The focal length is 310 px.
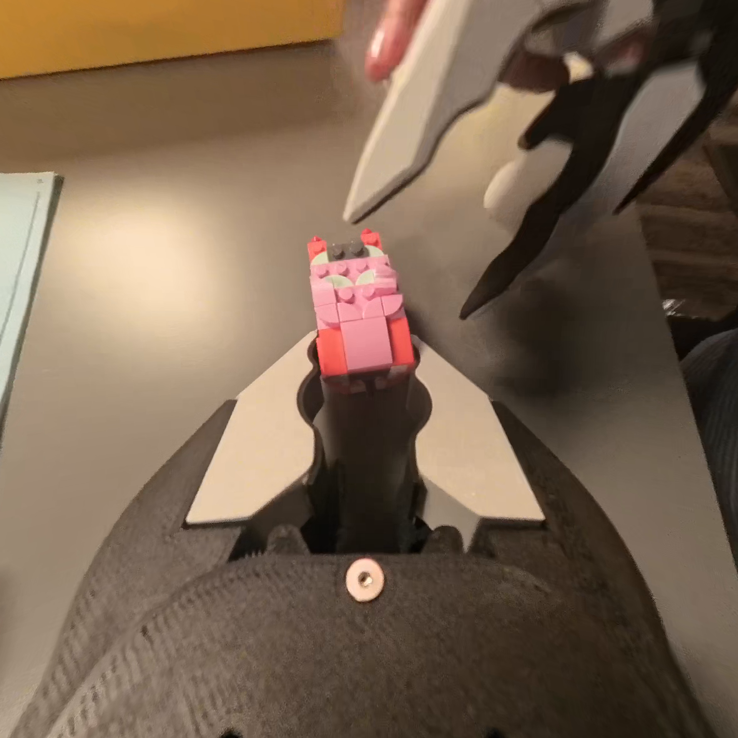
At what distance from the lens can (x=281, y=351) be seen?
0.155m

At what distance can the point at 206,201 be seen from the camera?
0.177m

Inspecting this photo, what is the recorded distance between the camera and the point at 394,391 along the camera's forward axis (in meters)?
0.154

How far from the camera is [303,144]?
0.199 metres

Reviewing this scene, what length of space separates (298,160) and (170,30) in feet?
0.366

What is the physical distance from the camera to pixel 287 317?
161 millimetres

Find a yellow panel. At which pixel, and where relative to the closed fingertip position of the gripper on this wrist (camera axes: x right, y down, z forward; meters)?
[160,32], offset (-0.129, -0.193, 0.039)

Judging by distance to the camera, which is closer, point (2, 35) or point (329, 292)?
point (329, 292)

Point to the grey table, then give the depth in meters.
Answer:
(160,319), 0.152 meters

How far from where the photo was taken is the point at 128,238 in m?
0.164

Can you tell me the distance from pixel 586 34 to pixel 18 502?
26.7 centimetres

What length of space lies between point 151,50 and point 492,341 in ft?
0.923

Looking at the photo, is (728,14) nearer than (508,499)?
No

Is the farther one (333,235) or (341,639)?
(333,235)

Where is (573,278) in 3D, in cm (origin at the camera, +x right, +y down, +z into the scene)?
(12.5, -5.5, 19.0)

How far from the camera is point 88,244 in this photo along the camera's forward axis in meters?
0.160

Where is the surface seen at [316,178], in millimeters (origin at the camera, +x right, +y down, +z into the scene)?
(-32, -118, 192)

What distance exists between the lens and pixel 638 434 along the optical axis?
162 mm

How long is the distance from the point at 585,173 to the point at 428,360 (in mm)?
88
